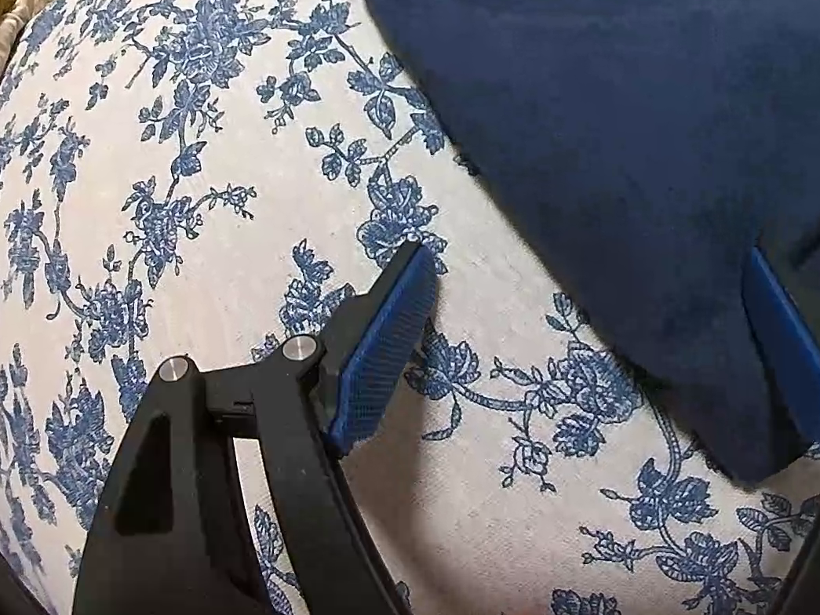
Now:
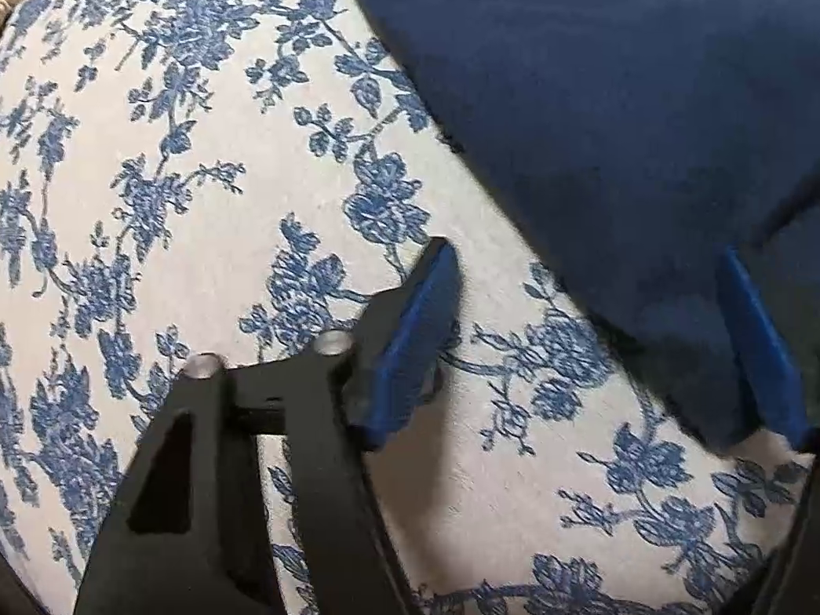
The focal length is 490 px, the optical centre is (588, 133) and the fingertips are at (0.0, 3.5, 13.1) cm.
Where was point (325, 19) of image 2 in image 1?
[337, 33]
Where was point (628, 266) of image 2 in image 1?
[655, 294]
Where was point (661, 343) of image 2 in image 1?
[688, 375]
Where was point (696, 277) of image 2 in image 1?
[725, 303]
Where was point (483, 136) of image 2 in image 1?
[502, 158]
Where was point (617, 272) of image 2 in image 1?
[642, 301]
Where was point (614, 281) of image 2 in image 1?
[640, 310]
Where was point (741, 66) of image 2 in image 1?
[771, 79]
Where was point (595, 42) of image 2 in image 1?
[619, 57]
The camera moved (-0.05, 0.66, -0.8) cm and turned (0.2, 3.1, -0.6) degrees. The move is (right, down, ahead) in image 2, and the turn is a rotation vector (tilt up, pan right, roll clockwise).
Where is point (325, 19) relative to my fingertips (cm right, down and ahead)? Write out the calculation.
Same point in image 1: (337, 33)
Lens distortion: too large to triangulate
Estimated depth ≈ 17.4 cm
Right of the camera ≈ -10.7 cm
Down from the camera ≈ -4.6 cm
Offset = (right, down, depth) − fingertips = (-10.7, -4.6, 17.4) − (0.0, 3.5, 13.1) = (-10.7, -8.1, 4.3) cm
Would closing now pinch that exact spot? no
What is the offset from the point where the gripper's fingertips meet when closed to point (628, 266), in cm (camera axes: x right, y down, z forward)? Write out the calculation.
Same point in image 1: (655, 294)
Lens distortion: too large to triangulate
Estimated depth ≈ 12.2 cm
Right of the camera = (x − centre x) × depth / focal length = (628 − 588) × 12.2 / 490 = 1.0 cm
Down from the camera = (y − centre y) × depth / focal length = (266 − 133) × 12.2 / 490 = 3.3 cm
Offset = (right, down, depth) − fingertips = (1.0, 3.3, 12.2) − (0.0, 3.5, 13.1) = (1.0, -0.2, -0.9) cm
Would closing now pinch that exact spot? yes
